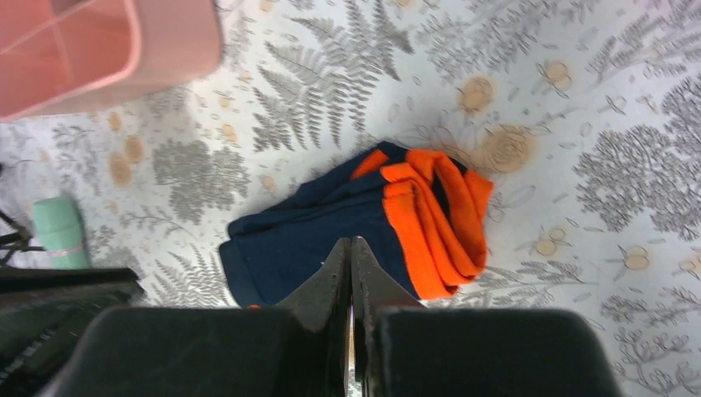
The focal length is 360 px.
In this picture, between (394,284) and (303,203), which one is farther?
(303,203)

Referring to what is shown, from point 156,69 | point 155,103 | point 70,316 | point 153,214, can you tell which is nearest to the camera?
point 70,316

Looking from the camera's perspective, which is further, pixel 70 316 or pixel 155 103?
pixel 155 103

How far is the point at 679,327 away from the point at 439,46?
0.220 metres

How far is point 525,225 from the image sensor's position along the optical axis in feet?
0.755

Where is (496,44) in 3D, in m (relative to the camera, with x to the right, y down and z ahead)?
(0.085, -0.095, 0.212)

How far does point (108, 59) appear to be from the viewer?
31.5 cm

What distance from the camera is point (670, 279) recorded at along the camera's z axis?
0.203 meters

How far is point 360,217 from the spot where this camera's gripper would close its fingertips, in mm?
92

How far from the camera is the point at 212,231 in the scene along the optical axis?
36.0cm

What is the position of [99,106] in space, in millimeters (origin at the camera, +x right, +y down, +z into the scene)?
(-255, -96, 354)

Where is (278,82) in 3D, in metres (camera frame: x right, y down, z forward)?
(-0.060, -0.096, 0.284)

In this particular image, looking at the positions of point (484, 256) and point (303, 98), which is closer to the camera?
point (484, 256)

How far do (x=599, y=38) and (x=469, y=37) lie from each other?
69 millimetres

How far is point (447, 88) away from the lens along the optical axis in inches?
9.06

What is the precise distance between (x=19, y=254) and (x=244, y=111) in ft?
1.822

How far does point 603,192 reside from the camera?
0.678 feet

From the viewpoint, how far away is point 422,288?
0.238 meters

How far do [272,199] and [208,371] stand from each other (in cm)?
29.2

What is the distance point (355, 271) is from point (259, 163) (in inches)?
9.13

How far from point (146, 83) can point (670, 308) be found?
39.1 cm

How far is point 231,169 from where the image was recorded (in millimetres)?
328

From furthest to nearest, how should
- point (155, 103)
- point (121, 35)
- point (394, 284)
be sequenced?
point (155, 103) > point (121, 35) > point (394, 284)

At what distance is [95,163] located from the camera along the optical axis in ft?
1.385

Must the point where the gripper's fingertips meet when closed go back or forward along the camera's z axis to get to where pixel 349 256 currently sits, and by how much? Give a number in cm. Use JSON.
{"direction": "back", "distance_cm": 3.1}

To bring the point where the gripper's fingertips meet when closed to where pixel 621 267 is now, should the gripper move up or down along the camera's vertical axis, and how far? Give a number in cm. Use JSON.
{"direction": "down", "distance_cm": 2.1}

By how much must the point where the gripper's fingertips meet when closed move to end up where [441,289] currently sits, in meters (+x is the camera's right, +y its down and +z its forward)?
(0.058, 0.038, 0.084)
